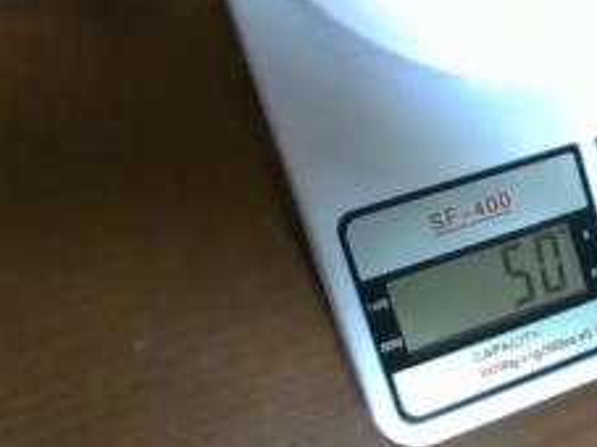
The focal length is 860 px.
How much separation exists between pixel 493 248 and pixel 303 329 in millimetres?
54

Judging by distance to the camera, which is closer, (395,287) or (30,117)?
(395,287)

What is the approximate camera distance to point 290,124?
0.22 m

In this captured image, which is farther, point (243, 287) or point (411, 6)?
point (243, 287)

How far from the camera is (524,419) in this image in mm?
227

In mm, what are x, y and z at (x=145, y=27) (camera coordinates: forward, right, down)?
(242, -37, -50)

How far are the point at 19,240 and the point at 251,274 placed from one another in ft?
0.18

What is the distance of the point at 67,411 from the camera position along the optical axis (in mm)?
223

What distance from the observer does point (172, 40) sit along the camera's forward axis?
242mm

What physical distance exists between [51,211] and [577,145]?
0.438 feet

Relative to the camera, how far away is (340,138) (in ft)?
0.71

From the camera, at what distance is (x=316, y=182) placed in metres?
0.21

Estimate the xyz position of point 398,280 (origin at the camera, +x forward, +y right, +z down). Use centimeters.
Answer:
(21.3, 2.5, 1.4)

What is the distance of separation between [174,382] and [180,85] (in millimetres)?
77

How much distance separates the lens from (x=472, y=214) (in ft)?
0.71

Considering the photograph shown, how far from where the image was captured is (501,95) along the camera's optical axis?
0.719 feet

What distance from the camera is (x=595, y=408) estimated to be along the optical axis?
228 millimetres

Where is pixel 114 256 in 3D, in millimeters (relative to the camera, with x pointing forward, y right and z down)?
(230, -44, 9)

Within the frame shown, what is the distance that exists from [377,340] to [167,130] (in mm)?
78

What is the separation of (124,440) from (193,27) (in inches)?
4.24
